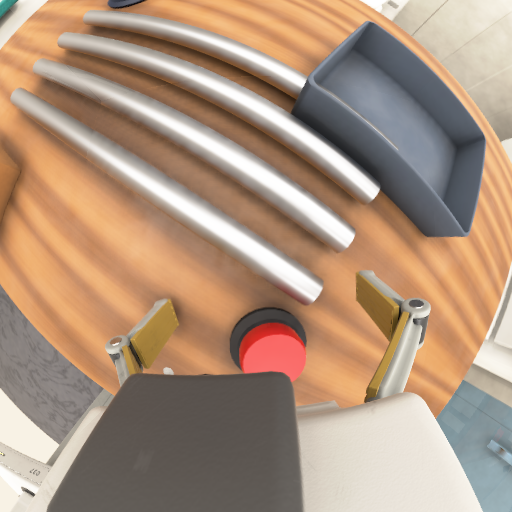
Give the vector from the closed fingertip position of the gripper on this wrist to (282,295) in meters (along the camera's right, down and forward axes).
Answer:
(0.018, 0.000, 0.025)

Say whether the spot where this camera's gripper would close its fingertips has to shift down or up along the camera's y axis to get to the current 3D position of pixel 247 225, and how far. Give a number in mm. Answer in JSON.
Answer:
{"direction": "up", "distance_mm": 59}

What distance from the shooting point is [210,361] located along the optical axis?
19.1 cm

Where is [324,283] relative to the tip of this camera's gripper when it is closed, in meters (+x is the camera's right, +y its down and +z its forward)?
(0.056, -0.010, 0.028)

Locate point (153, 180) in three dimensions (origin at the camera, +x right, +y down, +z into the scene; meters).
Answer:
(-0.074, -0.055, 0.148)

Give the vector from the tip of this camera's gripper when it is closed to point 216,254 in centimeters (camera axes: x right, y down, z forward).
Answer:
(-3.7, -3.5, 1.7)

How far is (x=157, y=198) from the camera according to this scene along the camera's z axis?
0.150 m

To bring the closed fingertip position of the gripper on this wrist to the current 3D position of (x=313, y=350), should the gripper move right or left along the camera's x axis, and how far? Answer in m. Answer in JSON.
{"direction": "right", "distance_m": 0.050}

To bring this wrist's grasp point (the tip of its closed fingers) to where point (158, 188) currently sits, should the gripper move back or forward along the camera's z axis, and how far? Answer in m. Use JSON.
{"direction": "back", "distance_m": 0.021}

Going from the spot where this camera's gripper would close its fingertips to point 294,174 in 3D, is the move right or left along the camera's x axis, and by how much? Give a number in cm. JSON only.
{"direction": "right", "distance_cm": 2.9}

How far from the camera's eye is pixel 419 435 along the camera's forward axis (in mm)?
27

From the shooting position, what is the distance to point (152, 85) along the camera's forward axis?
16.9cm

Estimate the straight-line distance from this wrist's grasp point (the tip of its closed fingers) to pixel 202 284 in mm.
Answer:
53

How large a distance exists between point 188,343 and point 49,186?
0.219 m

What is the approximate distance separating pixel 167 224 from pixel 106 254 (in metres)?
0.066

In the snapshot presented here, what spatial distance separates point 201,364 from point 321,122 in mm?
236

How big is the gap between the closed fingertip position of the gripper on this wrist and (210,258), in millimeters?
56

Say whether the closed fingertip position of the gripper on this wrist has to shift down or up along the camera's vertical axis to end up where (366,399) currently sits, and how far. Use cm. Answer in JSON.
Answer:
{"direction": "down", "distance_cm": 1.8}

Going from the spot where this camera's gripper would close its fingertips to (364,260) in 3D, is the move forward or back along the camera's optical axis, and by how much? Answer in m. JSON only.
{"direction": "forward", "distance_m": 0.031}

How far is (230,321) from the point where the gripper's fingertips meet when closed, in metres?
0.041
